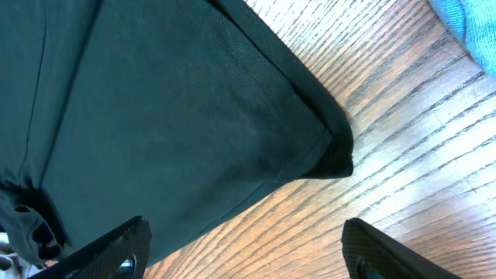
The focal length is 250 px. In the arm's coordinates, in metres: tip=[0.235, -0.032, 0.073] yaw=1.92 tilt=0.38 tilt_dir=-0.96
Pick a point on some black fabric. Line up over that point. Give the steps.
Black fabric: at (171, 115)
Going straight down, the gripper lands at: (291, 135)
Gap right in the picture ≈ -0.094 m
Gap up in the picture ≈ -0.005 m (measured in the arm's xy plane; from this camera angle, the point appears above the landing spot)
Picture right, in the arm's axes = (cos(yaw), sin(yaw)) = (cos(1.92), sin(1.92)) = (-0.342, 0.940)
Picture up, in the arm's axes = (-sin(yaw), cos(yaw)) = (-0.940, -0.342)
Move = gap right × picture right + gap up × picture up = -0.094 × (-0.342, 0.940) + (-0.005) × (-0.940, -0.342) = (0.037, -0.087) m
New position = tip + move = (0.235, -0.032) + (0.037, -0.087) = (0.272, -0.119) m
Length of the move = √(0.037² + (-0.087)²) = 0.095 m
Lined up already (within 0.02 m)? 0.095 ≥ 0.02, so no
